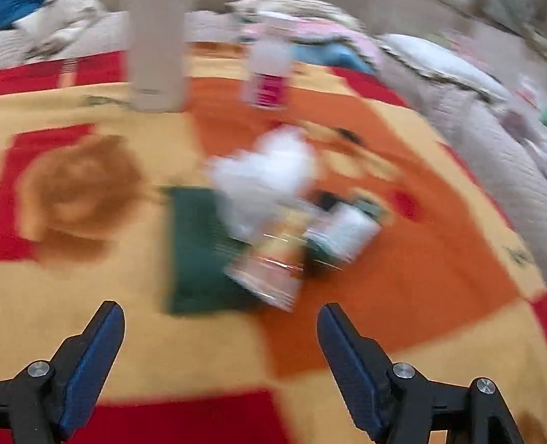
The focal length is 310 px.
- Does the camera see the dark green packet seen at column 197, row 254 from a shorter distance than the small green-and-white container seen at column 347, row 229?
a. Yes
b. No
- a. Yes
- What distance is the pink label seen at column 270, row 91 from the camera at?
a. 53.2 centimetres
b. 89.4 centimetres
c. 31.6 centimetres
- c. 31.6 centimetres
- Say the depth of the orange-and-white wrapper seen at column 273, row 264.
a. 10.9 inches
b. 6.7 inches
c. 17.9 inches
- b. 6.7 inches
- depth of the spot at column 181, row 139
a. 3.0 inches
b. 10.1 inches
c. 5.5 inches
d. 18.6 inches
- b. 10.1 inches
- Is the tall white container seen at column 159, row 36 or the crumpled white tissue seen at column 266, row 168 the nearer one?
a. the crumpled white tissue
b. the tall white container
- a. the crumpled white tissue
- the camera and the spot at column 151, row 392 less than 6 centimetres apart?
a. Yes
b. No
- b. No
